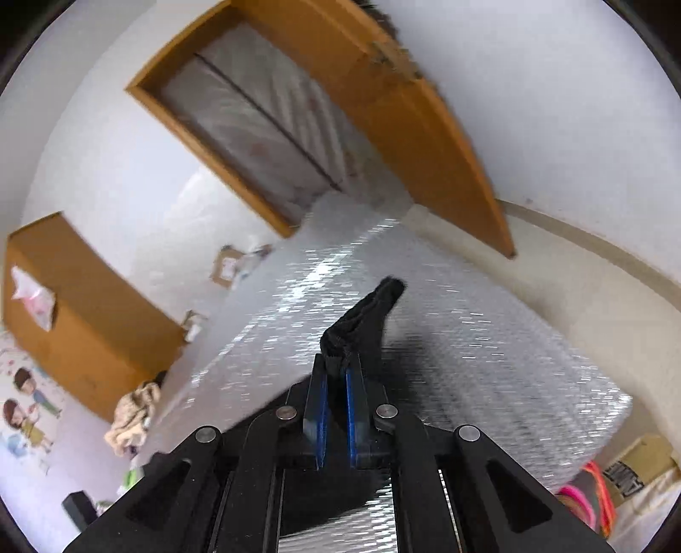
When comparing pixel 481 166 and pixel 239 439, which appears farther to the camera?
pixel 481 166

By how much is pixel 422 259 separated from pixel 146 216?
165.3 centimetres

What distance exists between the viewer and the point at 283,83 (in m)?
1.273

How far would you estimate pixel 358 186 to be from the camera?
1.722 m

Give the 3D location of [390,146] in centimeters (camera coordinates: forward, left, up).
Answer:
(127.9, -28.6, 81.5)

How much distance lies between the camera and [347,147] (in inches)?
61.88

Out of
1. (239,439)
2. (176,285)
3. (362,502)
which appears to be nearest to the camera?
(239,439)

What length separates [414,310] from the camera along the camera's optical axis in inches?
8.23

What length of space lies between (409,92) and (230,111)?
1.240 meters

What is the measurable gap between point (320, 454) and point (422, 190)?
5.293 ft

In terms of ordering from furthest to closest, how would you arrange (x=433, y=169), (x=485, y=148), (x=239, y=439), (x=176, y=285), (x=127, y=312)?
(x=176, y=285)
(x=127, y=312)
(x=433, y=169)
(x=485, y=148)
(x=239, y=439)

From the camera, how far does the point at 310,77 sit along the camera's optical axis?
1.284 m

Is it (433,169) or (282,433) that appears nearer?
(282,433)

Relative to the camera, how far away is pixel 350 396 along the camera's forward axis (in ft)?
0.277

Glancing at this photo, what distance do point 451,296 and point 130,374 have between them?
1566 mm

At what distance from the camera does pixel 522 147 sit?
2.127ft

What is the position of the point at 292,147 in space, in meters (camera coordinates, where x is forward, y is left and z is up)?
(1.505, 0.302, 0.942)

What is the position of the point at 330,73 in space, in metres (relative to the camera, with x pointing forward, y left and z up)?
(0.977, 0.041, 1.098)

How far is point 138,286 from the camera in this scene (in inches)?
55.40

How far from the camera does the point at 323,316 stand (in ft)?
0.979

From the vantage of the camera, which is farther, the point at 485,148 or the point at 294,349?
the point at 485,148

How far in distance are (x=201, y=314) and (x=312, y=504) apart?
173.1cm

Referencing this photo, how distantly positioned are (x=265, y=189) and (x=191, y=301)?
89.0cm
